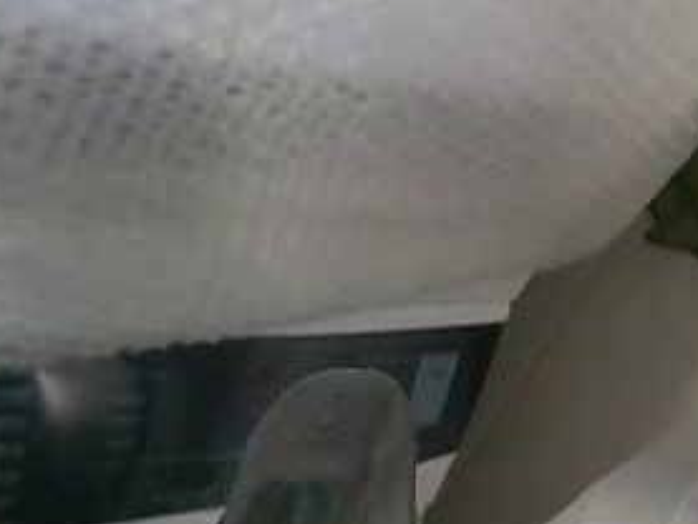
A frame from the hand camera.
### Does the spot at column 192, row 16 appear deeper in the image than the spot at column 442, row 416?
No.

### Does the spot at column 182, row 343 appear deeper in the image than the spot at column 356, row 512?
Yes.

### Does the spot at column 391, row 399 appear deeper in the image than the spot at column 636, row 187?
No.

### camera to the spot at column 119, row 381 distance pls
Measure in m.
0.373

